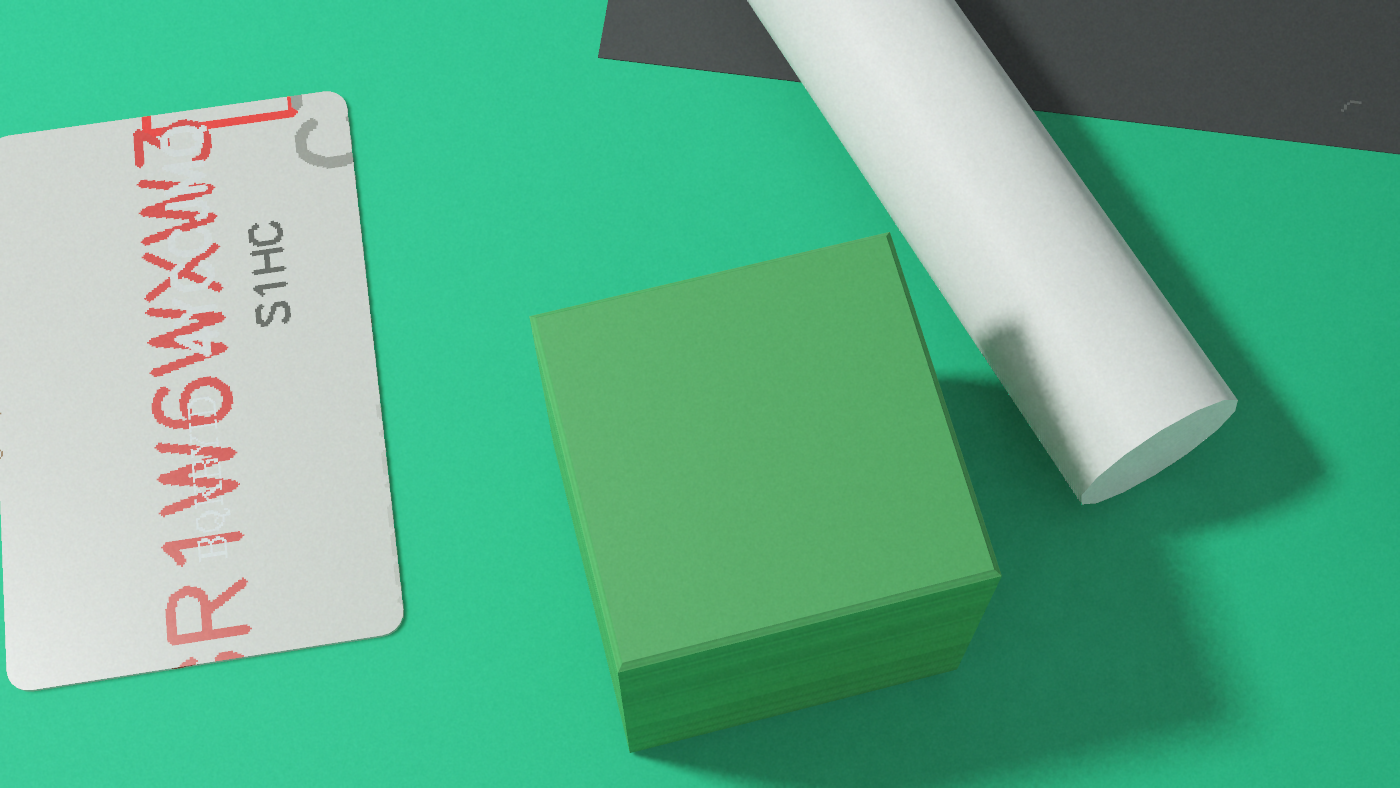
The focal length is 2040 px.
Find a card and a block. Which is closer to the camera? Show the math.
Card: at (188, 395), depth: about 29.2 cm
Block: at (764, 489), depth: about 23.9 cm
Depths: 23.9 < 29.2
Closer: block
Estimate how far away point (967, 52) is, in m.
0.286
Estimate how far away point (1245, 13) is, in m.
0.316
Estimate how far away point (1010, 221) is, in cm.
27.5
